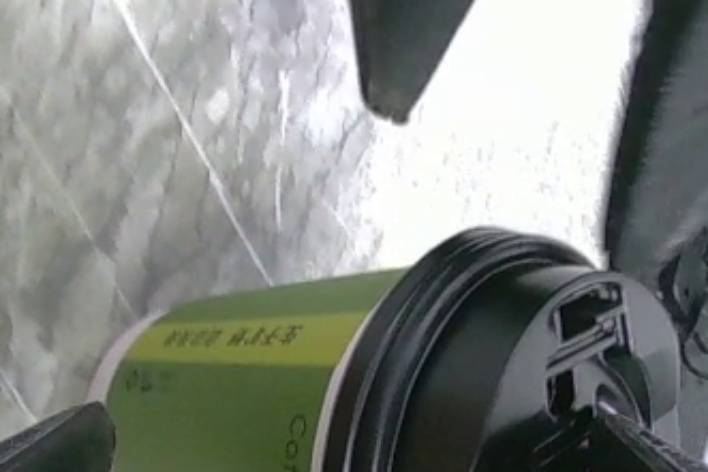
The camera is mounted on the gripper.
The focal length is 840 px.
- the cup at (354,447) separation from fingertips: 28 mm
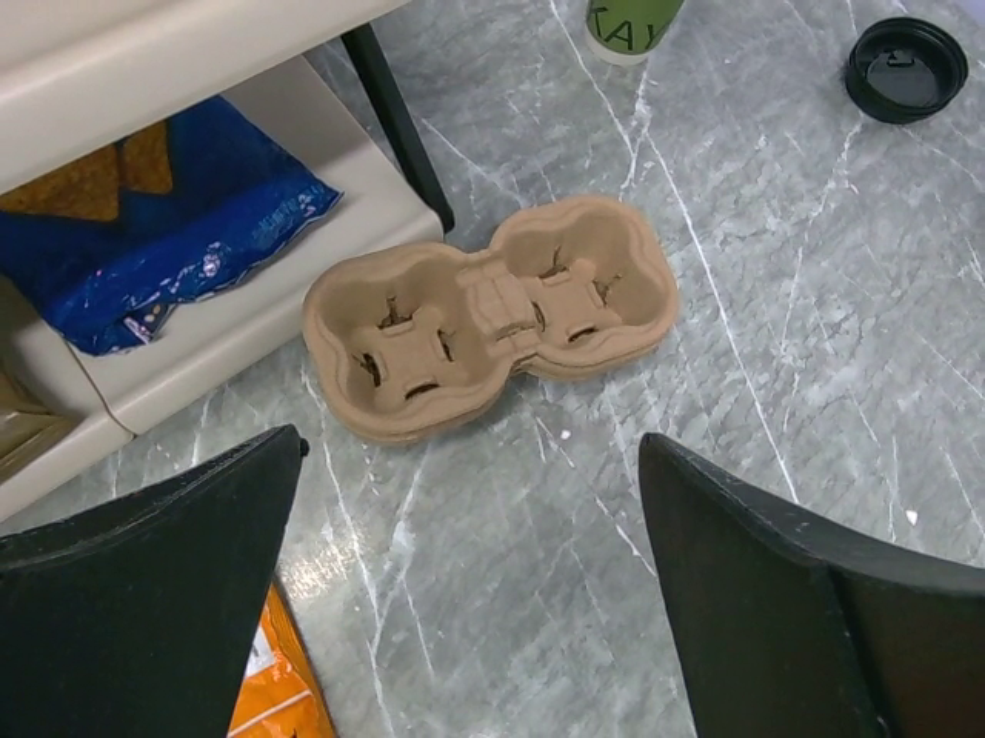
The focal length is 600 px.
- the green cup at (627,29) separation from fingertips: 440 mm
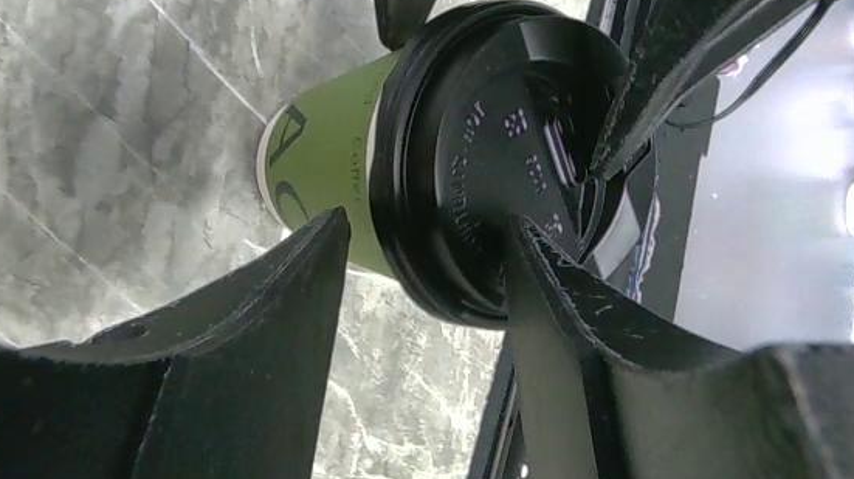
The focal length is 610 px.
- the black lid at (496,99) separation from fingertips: 36 mm
